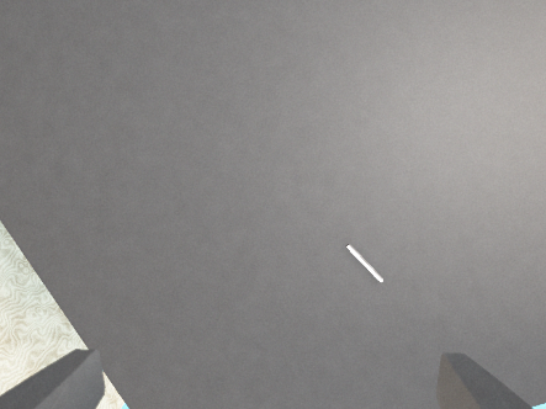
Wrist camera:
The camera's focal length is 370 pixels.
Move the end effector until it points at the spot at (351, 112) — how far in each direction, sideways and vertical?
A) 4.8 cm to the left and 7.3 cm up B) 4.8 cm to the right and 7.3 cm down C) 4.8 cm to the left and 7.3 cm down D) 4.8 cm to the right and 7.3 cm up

D

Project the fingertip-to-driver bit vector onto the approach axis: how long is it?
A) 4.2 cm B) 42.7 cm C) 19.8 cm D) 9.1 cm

C

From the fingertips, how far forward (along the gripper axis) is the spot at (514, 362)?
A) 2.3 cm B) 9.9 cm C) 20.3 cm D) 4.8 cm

C

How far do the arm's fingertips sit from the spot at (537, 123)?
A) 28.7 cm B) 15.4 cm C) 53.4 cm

A

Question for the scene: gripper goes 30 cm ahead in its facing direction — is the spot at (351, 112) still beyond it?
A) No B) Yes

A

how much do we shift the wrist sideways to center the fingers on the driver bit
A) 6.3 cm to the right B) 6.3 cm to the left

A

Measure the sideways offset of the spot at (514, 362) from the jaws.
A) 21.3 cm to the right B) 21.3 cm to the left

A

